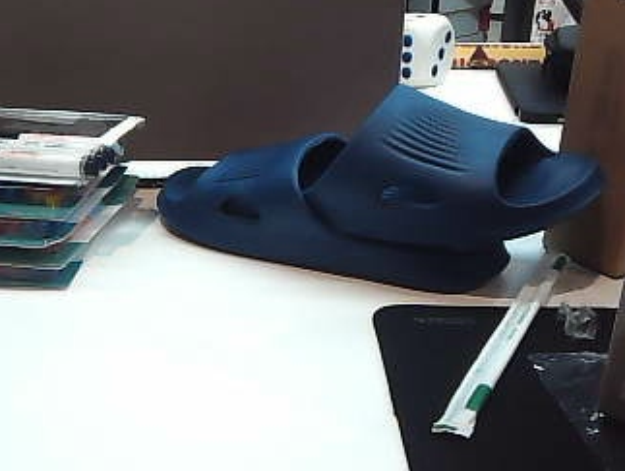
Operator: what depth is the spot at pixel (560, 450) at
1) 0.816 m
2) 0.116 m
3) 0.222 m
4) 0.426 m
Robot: 4
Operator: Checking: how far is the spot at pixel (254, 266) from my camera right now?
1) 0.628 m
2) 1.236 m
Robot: 1
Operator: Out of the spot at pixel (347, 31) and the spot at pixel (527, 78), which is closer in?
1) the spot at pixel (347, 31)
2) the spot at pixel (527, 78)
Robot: 1
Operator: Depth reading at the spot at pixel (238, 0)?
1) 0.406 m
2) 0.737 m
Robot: 2
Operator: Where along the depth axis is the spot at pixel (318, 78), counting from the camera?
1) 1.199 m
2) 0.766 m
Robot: 2
